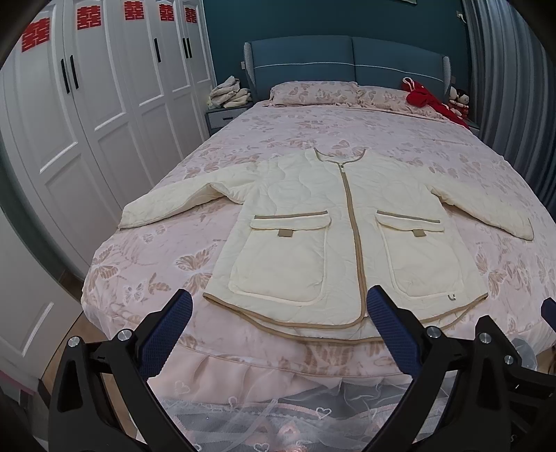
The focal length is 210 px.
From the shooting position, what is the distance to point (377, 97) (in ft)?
3.816

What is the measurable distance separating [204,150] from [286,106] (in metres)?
0.767

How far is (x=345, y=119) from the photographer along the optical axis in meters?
1.027

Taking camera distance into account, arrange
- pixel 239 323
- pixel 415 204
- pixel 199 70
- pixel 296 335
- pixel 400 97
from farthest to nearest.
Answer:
1. pixel 199 70
2. pixel 400 97
3. pixel 415 204
4. pixel 239 323
5. pixel 296 335

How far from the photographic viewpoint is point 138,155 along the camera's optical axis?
1009mm

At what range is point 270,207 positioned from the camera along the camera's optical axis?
50.9 centimetres

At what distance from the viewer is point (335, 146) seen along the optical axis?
76.8cm

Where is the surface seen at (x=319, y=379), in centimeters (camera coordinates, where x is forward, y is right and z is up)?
(23.8, 5.9, -20.4)

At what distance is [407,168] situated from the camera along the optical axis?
1.834 ft

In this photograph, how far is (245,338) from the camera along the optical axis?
0.299 m

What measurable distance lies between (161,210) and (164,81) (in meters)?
1.134

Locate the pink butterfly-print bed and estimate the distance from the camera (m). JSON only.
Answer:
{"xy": [347, 129], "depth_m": 0.915}

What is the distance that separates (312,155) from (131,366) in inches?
28.08

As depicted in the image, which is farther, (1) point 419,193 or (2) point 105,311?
(1) point 419,193

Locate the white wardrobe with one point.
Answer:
(104, 104)

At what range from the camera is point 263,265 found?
15.10 inches

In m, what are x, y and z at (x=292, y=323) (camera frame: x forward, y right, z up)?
(0.299, 0.024, -0.139)

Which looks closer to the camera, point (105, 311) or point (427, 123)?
point (105, 311)

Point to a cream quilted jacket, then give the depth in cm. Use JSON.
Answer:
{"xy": [313, 222], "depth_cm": 45.1}

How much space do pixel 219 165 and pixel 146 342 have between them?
746 millimetres
